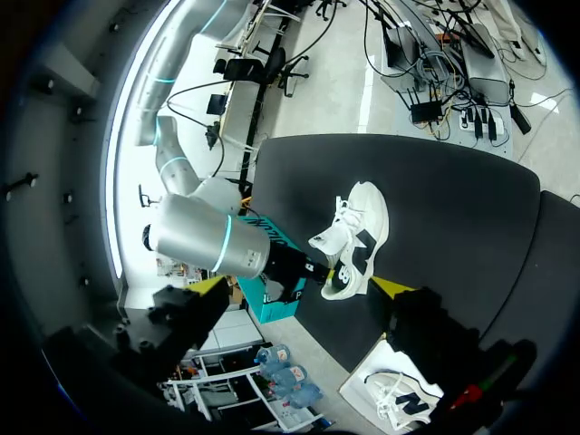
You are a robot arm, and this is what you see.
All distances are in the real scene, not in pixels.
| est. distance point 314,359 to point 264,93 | 419 cm |
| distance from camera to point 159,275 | 289 cm |
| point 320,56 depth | 173 cm |
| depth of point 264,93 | 304 cm |
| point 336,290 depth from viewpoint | 43 cm |
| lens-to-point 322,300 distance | 58 cm |
